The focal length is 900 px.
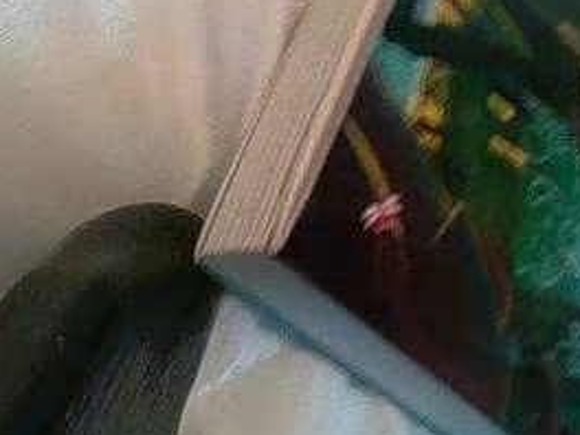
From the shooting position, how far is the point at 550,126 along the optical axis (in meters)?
0.12

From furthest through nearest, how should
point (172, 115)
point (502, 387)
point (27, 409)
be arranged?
point (502, 387) → point (172, 115) → point (27, 409)

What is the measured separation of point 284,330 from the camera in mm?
104

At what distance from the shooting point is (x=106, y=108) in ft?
0.28

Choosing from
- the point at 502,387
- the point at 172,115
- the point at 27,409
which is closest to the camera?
the point at 27,409

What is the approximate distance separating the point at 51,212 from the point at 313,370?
0.121 feet

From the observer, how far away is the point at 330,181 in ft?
0.30

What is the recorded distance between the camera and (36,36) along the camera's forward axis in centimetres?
8.2

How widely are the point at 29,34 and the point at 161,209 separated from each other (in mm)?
21

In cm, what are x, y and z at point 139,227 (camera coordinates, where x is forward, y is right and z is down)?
(8.7, -1.4, 0.1)

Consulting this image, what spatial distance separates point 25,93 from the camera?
0.08 meters

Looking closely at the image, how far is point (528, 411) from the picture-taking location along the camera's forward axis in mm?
115

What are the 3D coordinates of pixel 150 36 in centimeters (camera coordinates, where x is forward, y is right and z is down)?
(8.9, -1.3, -1.8)

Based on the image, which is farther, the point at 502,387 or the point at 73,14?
the point at 502,387

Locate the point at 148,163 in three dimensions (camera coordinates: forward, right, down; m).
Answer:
(0.089, -0.013, -0.005)

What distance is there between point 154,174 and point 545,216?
0.06 meters

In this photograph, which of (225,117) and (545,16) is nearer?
(225,117)

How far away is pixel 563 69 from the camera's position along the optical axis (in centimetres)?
12.3

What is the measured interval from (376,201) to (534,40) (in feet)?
0.13

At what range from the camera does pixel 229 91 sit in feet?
0.31

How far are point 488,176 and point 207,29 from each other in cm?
3.9
